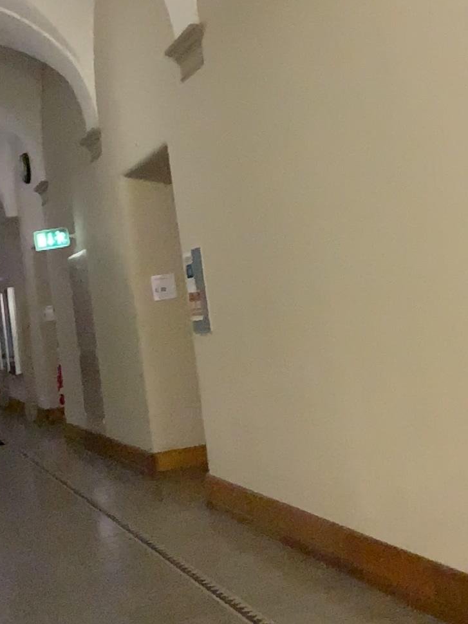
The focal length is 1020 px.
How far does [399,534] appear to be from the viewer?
480cm

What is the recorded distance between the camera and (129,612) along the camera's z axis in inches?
199

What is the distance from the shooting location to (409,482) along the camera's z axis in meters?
4.65

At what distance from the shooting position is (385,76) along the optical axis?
433 cm
